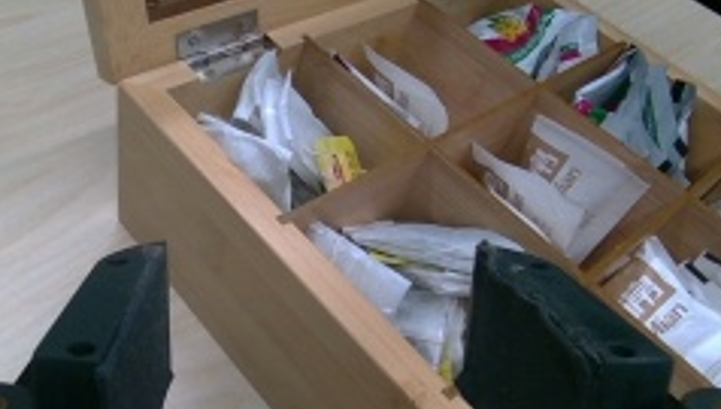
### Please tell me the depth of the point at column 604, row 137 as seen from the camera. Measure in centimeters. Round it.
27

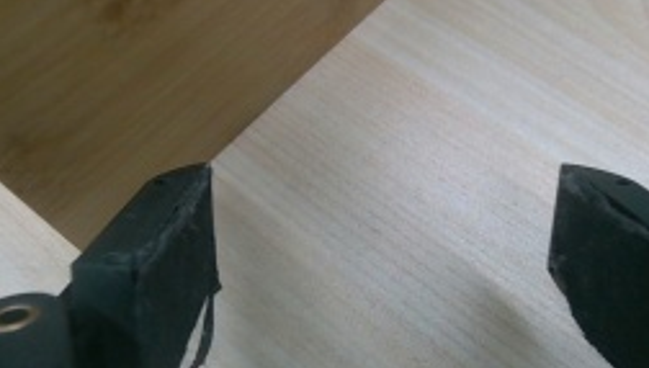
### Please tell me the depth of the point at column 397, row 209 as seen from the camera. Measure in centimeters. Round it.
13

